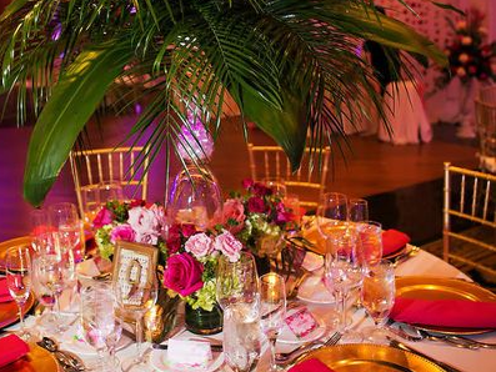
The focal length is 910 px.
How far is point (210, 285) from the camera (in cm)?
184.2
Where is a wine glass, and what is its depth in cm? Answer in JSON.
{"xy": [272, 318], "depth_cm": 171.5}
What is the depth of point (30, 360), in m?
1.814
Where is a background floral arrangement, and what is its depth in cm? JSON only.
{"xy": [193, 245], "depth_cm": 181.8}
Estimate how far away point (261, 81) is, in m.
1.841
